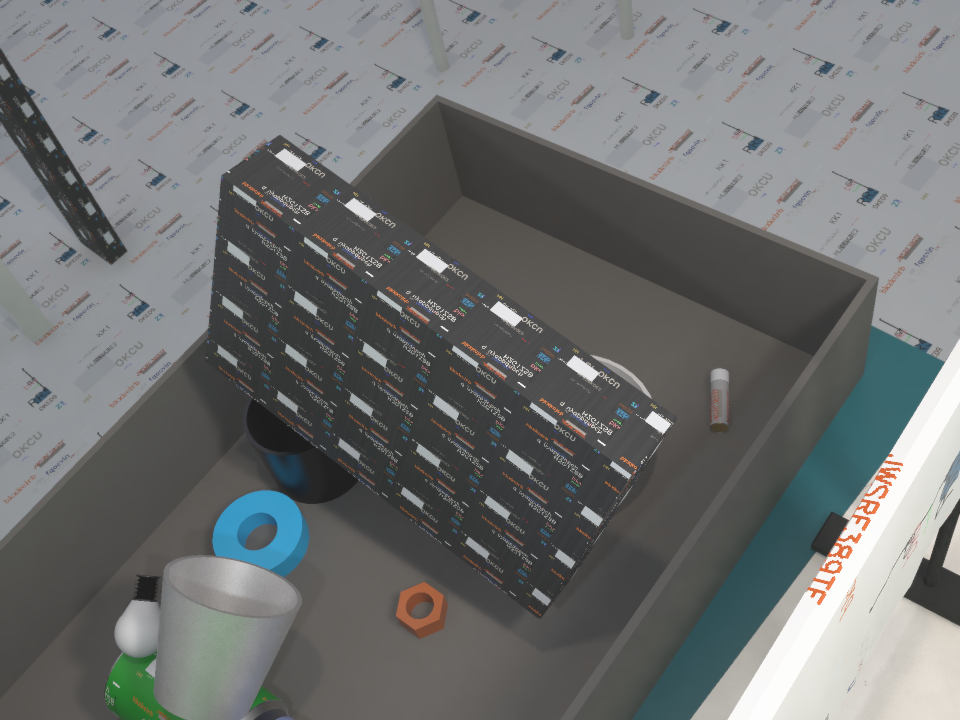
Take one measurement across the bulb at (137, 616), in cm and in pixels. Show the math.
Actual size ≈ 5.3 cm
Edge pixels: (134, 656), (141, 575)
Size in pixels = √((141 − 134)² + (656 − 575)²) = 81 px
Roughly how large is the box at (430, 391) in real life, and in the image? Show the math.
Actual size ≈ 29.6 cm
Edge pixels: (216, 239), (610, 519)
Size in pixels = √((610 − 216)² + (519 − 239)²) = 483 px
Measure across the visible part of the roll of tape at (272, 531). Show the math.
Actual size ≈ 7.3 cm
Edge pixels: (221, 515), (307, 543)
Size in pixels = √((307 − 221)² + (543 − 515)²) = 90 px
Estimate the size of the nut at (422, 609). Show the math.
Actual size ≈ 3.6 cm
Edge pixels: (398, 620), (445, 600)
Size in pixels = √((445 − 398)² + (620 − 600)²) = 51 px
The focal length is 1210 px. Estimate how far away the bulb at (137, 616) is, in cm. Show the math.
Distance = focal length × actual size / size in pixels = 1210 × 5.3 / 81 = 79.2 cm
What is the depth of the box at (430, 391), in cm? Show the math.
Distance = focal length × actual size / size in pixels = 1210 × 29.6 / 483 = 74.2 cm
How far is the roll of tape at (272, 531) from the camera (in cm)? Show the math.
Distance = focal length × actual size / size in pixels = 1210 × 7.3 / 90 = 98.1 cm
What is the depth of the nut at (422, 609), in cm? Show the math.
Distance = focal length × actual size / size in pixels = 1210 × 3.6 / 51 = 85.4 cm
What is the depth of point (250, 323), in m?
0.785
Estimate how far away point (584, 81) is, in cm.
237.9
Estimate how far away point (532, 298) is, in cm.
102.8
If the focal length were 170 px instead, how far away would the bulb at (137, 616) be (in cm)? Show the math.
Distance = focal length × actual size / size in pixels = 170 × 5.3 / 81 = 11.1 cm
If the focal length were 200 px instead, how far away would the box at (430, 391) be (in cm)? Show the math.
Distance = focal length × actual size / size in pixels = 200 × 29.6 / 483 = 12.3 cm
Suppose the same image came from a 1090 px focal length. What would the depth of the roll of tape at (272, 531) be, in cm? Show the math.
Distance = focal length × actual size / size in pixels = 1090 × 7.3 / 90 = 88.4 cm
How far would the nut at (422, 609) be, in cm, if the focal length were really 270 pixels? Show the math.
Distance = focal length × actual size / size in pixels = 270 × 3.6 / 51 = 19.1 cm
